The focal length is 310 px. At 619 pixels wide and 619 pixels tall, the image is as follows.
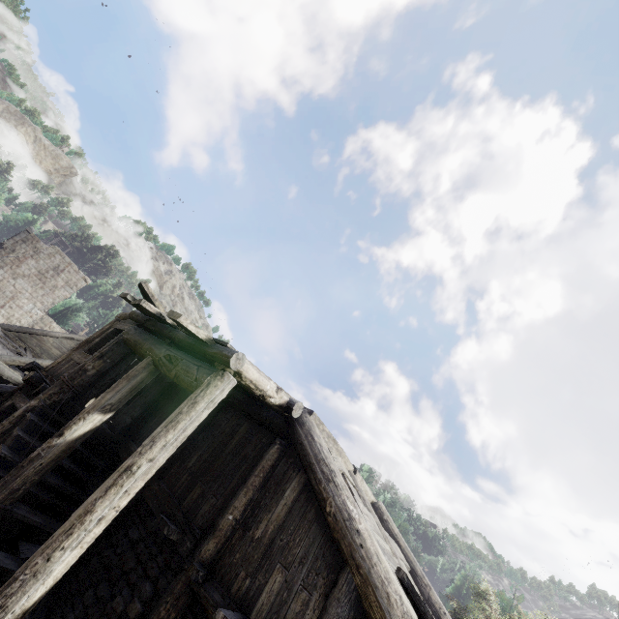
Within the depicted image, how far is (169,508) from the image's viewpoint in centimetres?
606

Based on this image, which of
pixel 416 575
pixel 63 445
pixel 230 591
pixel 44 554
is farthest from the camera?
pixel 416 575

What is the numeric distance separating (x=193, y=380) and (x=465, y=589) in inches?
1805

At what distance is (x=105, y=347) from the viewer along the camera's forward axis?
25.8 ft

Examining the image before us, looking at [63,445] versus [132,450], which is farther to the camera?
[132,450]

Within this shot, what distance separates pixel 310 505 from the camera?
518 centimetres

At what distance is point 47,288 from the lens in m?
27.1

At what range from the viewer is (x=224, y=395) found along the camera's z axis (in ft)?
17.1

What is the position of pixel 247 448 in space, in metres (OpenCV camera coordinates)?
(-1.32, 2.93, 6.54)

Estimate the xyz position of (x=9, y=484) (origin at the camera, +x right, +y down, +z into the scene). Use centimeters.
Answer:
(-489, 284, 504)

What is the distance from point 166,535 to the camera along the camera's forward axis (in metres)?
5.25

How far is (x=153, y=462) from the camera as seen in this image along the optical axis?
4.40 metres

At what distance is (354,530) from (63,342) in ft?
84.6

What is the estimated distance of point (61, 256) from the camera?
2756 cm

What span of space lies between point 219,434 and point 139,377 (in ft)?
7.18

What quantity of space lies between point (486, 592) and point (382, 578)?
58.8 feet

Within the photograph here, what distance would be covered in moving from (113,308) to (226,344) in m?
79.8

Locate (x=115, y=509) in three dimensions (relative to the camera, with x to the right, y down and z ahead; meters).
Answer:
(-2.57, 2.65, 4.10)

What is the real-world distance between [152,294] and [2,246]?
3107 cm

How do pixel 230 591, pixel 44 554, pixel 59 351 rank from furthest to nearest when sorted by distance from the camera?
pixel 59 351, pixel 230 591, pixel 44 554

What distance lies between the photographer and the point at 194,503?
6.01 meters

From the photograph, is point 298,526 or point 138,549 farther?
point 138,549

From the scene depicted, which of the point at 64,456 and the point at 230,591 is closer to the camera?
the point at 230,591
